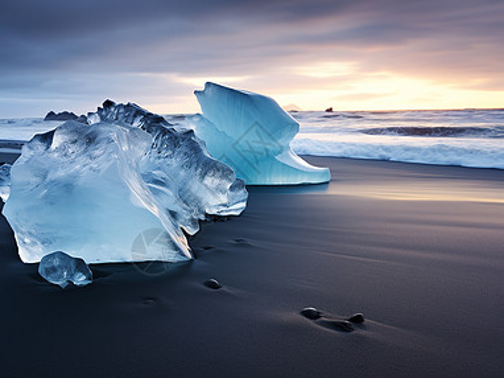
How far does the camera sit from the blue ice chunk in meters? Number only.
2.60
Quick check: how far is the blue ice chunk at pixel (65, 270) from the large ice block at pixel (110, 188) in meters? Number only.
0.47
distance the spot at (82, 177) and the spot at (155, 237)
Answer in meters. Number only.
0.44
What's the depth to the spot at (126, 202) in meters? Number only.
2.86
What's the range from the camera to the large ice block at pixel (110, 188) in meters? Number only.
2.88
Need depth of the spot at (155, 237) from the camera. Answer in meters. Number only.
2.89
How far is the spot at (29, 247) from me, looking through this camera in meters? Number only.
2.86
